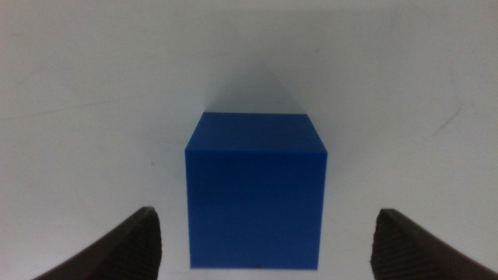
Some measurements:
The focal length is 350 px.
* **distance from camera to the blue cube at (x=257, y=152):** 130 mm.
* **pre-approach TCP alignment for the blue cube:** Left: 4 mm, then up: 21 mm.
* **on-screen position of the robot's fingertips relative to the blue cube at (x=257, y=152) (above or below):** Below.
